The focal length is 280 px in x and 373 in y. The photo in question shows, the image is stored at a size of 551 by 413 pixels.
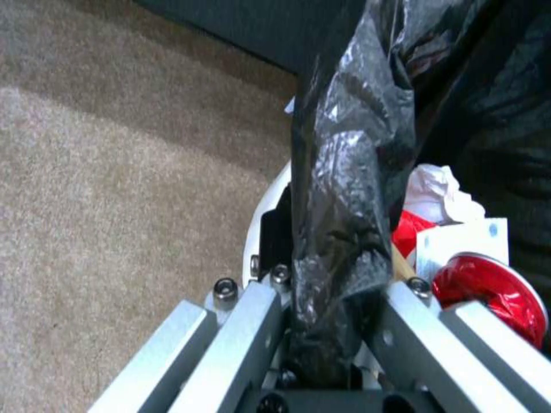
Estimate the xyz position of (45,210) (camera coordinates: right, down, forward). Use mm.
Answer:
(-272, 4, 329)

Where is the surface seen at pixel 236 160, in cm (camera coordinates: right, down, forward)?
(-6.0, -5.3, 43.2)

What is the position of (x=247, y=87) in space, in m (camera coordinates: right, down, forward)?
(-0.046, -0.151, 0.476)

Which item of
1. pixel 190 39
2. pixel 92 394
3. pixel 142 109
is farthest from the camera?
pixel 190 39

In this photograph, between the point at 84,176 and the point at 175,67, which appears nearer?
the point at 84,176

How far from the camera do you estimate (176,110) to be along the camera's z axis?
420 mm

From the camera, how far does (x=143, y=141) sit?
39.0 cm

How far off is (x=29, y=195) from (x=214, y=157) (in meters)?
0.224

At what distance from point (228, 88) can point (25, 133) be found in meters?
0.272

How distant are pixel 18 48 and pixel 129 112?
0.480 ft

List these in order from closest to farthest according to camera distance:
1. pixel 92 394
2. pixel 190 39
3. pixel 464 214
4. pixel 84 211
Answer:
pixel 464 214 → pixel 92 394 → pixel 84 211 → pixel 190 39

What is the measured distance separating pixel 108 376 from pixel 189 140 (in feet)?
0.809

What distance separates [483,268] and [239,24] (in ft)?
0.702

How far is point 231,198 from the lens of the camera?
0.413m

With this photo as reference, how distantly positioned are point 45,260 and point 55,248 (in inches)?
0.53

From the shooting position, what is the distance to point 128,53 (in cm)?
41.8

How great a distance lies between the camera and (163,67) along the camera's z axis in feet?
1.416

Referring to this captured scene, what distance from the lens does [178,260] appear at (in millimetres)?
366

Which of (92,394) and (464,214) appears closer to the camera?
(464,214)

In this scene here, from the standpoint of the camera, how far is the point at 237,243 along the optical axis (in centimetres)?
39.8

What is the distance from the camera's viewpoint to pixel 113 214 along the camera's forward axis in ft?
1.160

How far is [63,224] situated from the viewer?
33.1 centimetres

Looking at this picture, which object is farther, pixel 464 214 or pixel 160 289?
pixel 160 289
